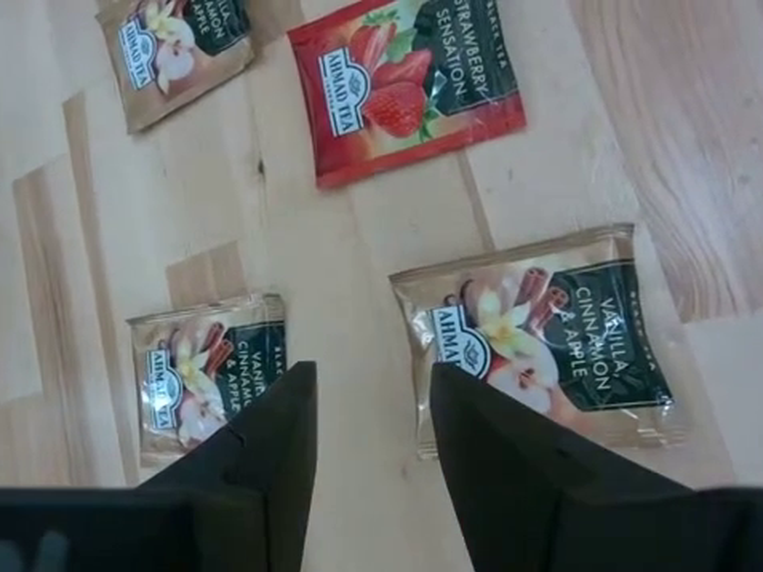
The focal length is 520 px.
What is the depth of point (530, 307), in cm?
16.2
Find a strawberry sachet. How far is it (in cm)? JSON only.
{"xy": [410, 87], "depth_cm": 18.3}
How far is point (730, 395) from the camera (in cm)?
14.4
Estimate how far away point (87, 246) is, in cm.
24.5
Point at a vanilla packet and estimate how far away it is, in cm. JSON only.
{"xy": [179, 45], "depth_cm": 22.5}
